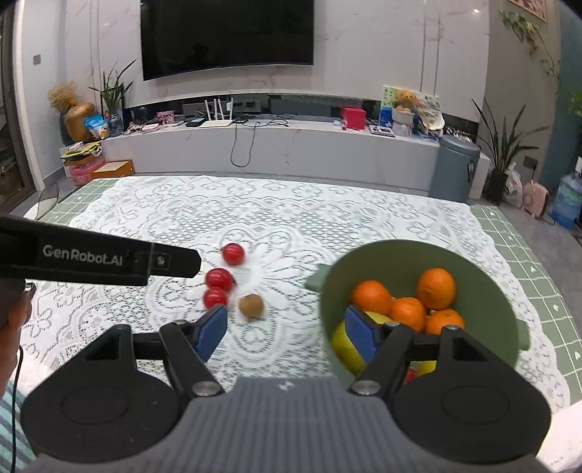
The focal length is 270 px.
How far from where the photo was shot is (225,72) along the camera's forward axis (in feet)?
5.023

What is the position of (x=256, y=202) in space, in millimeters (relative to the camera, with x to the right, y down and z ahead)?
(-59, -83, 524)

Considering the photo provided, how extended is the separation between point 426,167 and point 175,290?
1597 millimetres

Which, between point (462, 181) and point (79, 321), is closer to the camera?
point (79, 321)

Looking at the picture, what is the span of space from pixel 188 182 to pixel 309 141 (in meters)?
1.081

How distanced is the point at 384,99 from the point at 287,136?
0.696 meters

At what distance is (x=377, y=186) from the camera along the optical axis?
1591 millimetres

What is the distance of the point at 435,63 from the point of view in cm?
127.7

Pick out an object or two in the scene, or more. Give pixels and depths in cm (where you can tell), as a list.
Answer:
- white lace tablecloth (182, 218)
- TV bench (276, 146): 156.4 cm
- yellow fruit (344, 344)
- green grid mat (535, 263)
- green bowl (491, 291): 22.4 cm
- grey bin (455, 169): 122.4 cm

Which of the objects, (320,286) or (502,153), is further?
(502,153)

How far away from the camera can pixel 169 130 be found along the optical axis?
1.602m

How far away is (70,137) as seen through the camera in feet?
5.596

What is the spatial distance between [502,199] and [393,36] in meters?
1.349

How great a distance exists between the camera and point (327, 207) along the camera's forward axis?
19.96 inches

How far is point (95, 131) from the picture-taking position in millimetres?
1667

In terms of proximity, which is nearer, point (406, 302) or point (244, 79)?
point (406, 302)

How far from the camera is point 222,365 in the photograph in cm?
25.0

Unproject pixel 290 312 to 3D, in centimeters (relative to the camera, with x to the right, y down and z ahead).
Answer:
(0.5, 7.8, 30.7)
